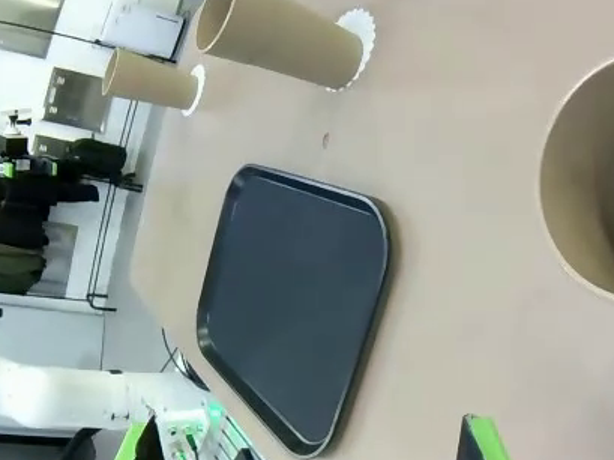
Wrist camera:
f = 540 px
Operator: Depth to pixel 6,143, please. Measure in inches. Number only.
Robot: 39.0
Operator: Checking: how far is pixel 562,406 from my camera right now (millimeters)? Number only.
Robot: 311
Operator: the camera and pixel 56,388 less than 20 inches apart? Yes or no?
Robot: no
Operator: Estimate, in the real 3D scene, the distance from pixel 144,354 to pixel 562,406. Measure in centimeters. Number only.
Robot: 333.6
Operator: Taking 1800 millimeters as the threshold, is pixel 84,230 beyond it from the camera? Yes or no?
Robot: yes
